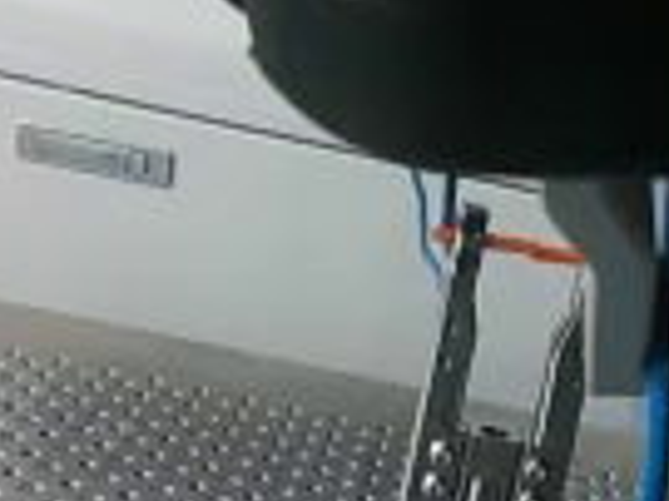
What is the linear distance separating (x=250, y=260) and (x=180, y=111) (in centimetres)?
12.4

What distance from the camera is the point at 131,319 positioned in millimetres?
1210

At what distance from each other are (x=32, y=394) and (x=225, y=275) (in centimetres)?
57.7

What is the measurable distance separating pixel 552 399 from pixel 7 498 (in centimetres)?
28.0

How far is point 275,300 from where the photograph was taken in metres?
1.192

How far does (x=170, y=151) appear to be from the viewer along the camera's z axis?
1177mm

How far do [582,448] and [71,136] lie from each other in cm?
62.1

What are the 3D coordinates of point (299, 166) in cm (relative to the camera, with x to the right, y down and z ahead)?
(-2.6, -6.4, 116.7)

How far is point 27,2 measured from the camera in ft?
4.601

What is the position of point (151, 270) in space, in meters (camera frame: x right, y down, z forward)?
(-0.140, 0.016, 1.199)

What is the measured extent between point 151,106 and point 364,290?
211mm

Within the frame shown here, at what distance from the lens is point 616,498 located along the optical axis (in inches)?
24.46

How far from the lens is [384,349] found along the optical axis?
1190mm

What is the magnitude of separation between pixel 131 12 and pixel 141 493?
0.903m

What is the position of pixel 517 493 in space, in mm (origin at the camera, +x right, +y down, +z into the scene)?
(36, 49, 298)

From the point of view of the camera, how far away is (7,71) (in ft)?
3.879

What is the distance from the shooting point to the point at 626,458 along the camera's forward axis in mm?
670

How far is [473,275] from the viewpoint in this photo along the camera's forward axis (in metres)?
0.285
